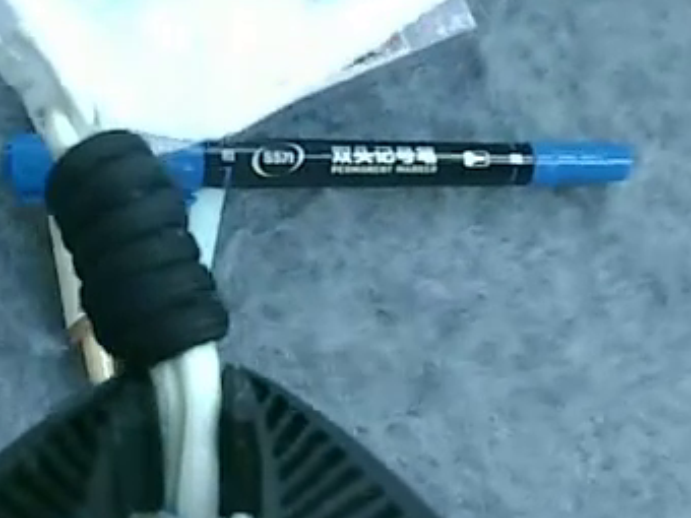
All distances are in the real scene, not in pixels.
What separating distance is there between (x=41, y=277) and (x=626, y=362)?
0.14 meters

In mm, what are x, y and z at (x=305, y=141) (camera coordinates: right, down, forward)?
(-9, -26, 199)

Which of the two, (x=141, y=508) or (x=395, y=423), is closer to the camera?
(x=141, y=508)

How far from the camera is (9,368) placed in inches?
7.66

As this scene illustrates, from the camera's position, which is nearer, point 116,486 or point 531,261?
point 116,486

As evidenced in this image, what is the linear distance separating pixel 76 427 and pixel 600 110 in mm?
163

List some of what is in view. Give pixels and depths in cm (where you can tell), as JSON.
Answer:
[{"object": "thin tan stick", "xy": [72, 297]}, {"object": "blue-capped marker", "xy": [387, 159], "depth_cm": 20.3}]

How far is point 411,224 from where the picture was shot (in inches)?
8.54

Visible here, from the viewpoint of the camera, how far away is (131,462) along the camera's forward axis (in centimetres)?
11.4

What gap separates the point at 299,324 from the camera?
209 millimetres

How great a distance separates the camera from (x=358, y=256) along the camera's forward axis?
0.701 ft

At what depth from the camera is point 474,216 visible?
8.68 inches

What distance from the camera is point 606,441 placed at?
222mm

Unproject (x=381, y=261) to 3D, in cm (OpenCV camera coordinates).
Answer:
(0.8, 0.0, 21.5)

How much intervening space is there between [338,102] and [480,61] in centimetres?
3.7

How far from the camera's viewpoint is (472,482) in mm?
215

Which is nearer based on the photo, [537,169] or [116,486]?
[116,486]

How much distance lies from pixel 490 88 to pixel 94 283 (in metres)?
0.13
